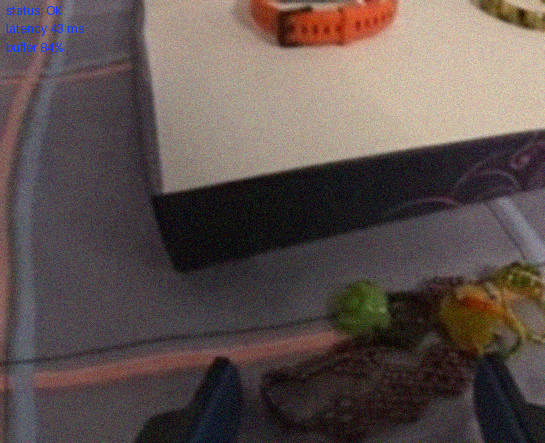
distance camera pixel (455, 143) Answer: 13.9 cm
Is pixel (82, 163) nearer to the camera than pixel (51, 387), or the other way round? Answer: pixel (51, 387)
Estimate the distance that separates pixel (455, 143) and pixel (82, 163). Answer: 13.0 cm
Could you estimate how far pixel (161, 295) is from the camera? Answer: 14.4 cm
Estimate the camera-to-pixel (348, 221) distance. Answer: 15.2 cm
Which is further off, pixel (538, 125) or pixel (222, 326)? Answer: pixel (538, 125)
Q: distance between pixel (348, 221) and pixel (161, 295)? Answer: 5.9 cm
